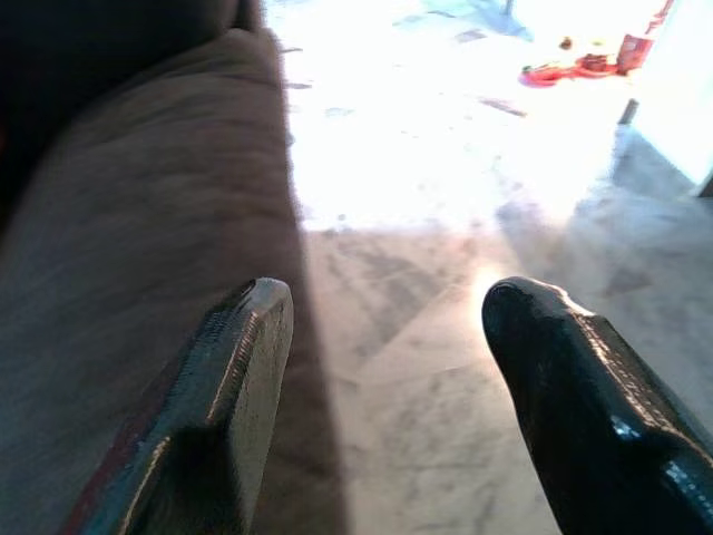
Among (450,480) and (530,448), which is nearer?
(530,448)

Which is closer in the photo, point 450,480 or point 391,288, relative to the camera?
point 450,480

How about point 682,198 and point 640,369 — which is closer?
point 640,369

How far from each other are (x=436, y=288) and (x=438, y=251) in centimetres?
10.4

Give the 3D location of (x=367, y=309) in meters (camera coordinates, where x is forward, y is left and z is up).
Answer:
(0.940, -0.011, -0.087)

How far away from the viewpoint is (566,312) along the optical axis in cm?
7.5

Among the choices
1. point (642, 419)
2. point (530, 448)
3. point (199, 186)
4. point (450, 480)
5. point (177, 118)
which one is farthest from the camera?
point (450, 480)

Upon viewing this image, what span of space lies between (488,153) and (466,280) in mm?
467

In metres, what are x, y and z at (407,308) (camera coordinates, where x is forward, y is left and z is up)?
(0.942, -0.094, -0.085)

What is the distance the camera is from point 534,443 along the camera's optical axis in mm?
80

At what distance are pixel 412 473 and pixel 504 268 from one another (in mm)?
475

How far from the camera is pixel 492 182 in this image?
1189 mm

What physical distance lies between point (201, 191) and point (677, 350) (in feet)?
3.067

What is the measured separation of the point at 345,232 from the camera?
107.2cm

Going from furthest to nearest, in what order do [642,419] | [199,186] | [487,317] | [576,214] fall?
1. [576,214]
2. [199,186]
3. [487,317]
4. [642,419]

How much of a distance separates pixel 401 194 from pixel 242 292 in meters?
1.092

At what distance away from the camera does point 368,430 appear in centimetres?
81.2

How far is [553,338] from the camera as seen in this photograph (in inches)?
2.85

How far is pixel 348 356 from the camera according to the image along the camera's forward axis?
2.888ft

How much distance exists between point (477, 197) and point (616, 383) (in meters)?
1.134

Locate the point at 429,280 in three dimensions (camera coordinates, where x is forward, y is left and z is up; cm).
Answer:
(98.3, -14.6, -2.9)

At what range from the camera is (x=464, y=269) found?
1.002m

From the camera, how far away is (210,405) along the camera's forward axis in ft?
0.194
